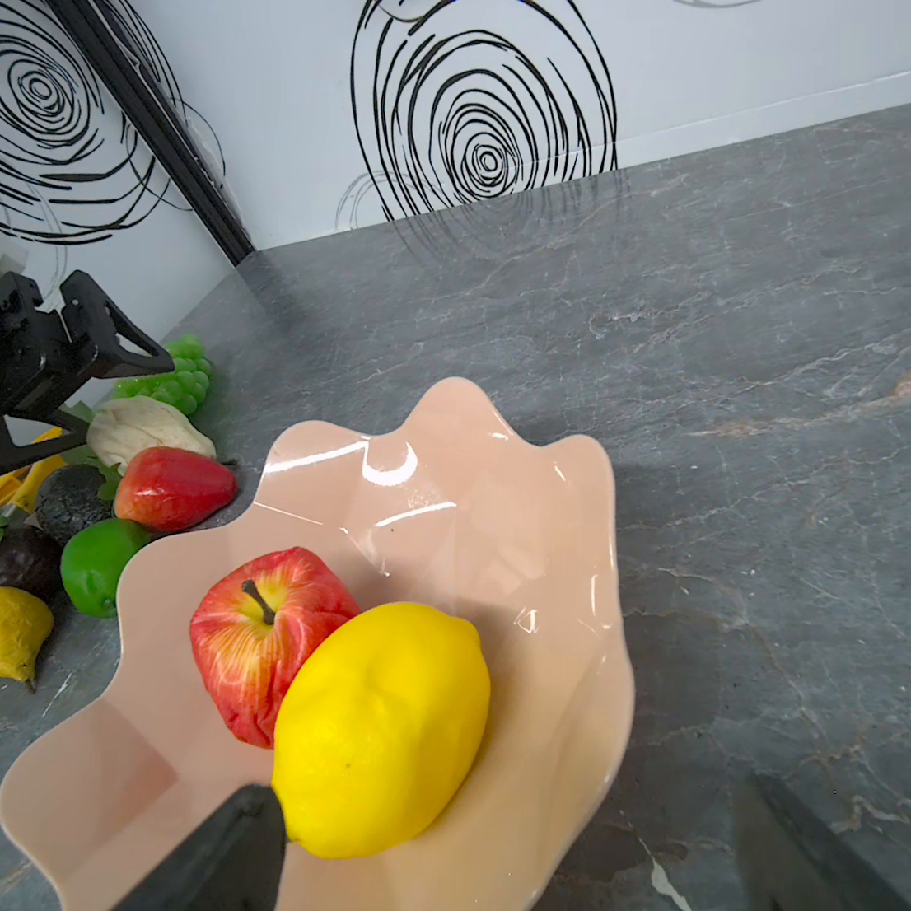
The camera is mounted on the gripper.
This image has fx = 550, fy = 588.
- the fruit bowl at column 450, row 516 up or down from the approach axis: down
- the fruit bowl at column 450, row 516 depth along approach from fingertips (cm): 18
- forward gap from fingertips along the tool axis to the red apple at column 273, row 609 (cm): 11
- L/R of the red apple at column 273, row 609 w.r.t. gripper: left
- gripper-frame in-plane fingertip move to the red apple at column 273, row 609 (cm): left: 9, down: 5
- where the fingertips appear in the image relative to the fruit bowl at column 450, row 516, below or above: below
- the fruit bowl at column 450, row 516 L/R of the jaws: left
